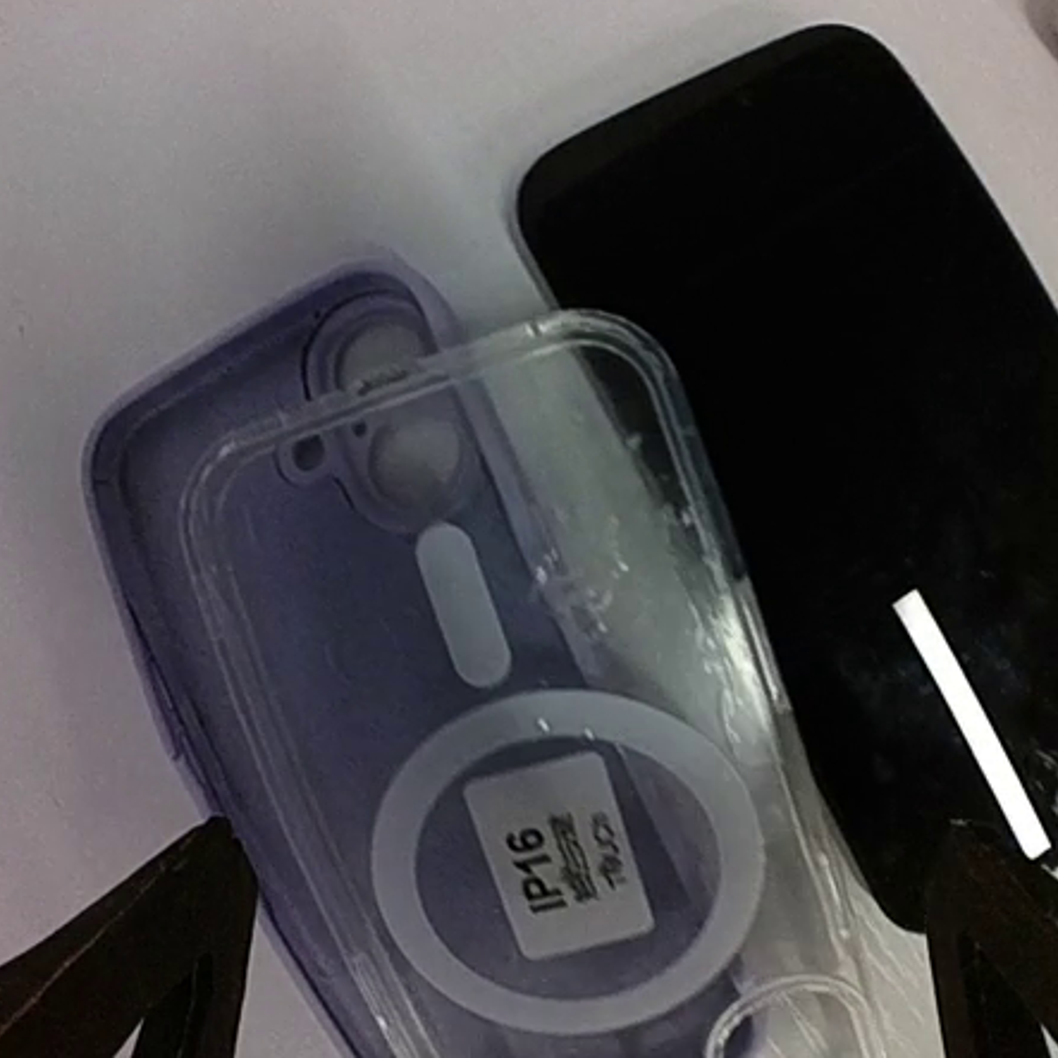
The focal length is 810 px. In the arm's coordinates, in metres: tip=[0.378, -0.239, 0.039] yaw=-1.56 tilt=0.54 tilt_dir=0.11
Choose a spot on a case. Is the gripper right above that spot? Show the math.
Case: pixel (471, 698)
Spot straight below the gripper: (604, 822)
Error right in the picture: about -0.021 m
Error up in the picture: about 0.020 m
Picture right, in the arm's axes = (cos(yaw), sin(yaw)) = (cos(-1.56), sin(-1.56)) = (0.011, -1.000)
Picture up, in the arm's axes = (-sin(yaw), cos(yaw)) = (1.000, 0.011)
Move = error right * picture right + error up * picture up = -0.021 * (0.011, -1.000) + 0.020 * (1.000, 0.011) = (0.020, 0.021) m
Goal = tip + move = (0.378, -0.239) + (0.020, 0.021) = (0.398, -0.218) m
Distance to move = sqrt(0.020^2 + 0.021^2) = 0.029 m
Lined up (within 0.02 m)? 0.029 >= 0.02, so no
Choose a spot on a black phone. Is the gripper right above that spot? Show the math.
Black phone: pixel (970, 598)
Spot straight below the gripper: (604, 822)
Error right in the picture: about 0.058 m
Error up in the picture: about 0.035 m
Picture right, in the arm's axes = (cos(yaw), sin(yaw)) = (cos(-1.56), sin(-1.56)) = (0.011, -1.000)
Picture up, in the arm's axes = (-sin(yaw), cos(yaw)) = (1.000, 0.011)
Move = error right * picture right + error up * picture up = 0.058 * (0.011, -1.000) + 0.035 * (1.000, 0.011) = (0.036, -0.058) m
Goal = tip + move = (0.378, -0.239) + (0.036, -0.058) = (0.414, -0.297) m
Distance to move = sqrt(0.036^2 + (-0.058)^2) = 0.068 m
Lined up (within 0.02 m)? 0.068 >= 0.02, so no
